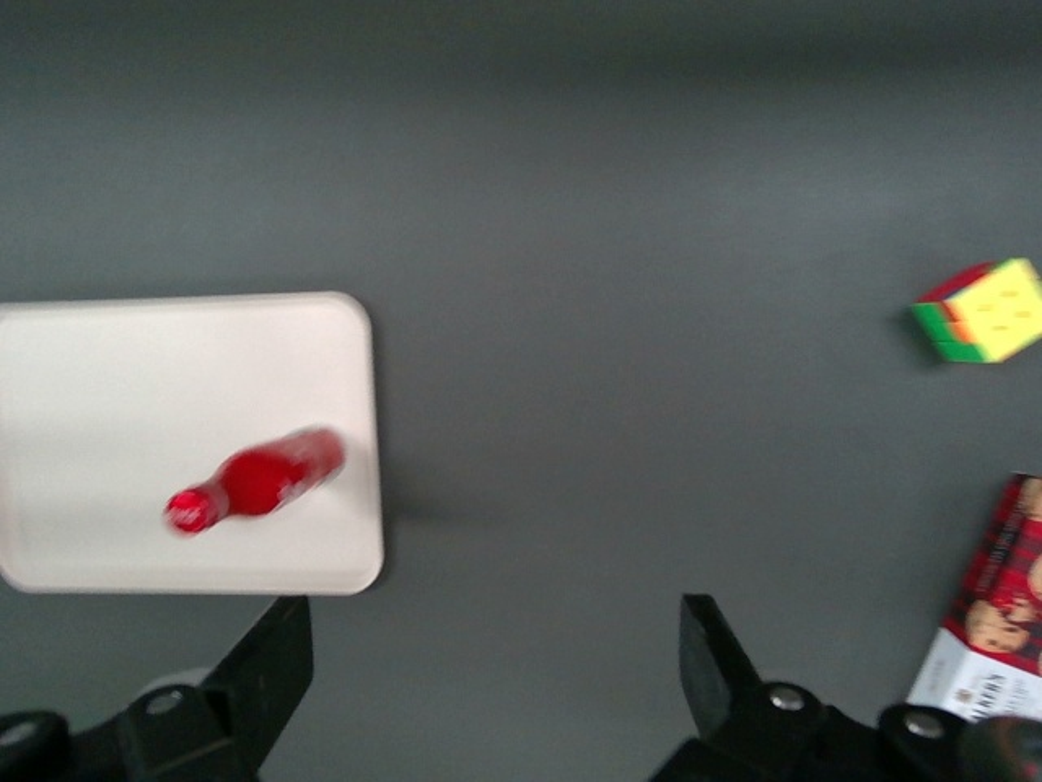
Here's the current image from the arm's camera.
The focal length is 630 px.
Q1. I'm curious how wide the bottle is. I need it in millimetres. No need to be exact.
A1. 49 mm

Q2. Which is nearest the camera out of the bottle and the red cookie box?
A2. The bottle

